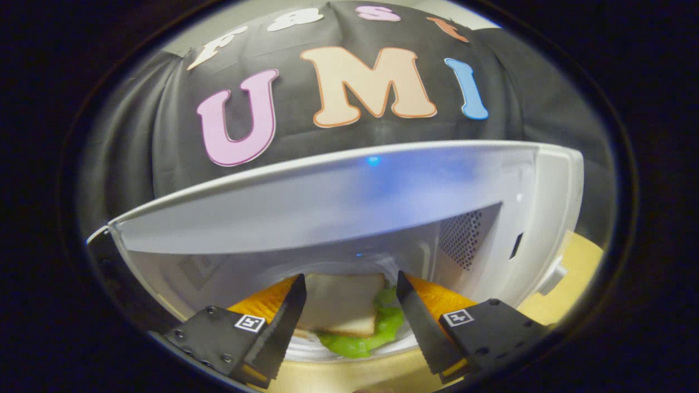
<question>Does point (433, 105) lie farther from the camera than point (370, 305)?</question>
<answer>yep</answer>
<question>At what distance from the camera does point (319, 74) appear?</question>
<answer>approximately 37.1 cm</answer>
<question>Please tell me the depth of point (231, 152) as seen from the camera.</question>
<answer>approximately 39.2 cm</answer>
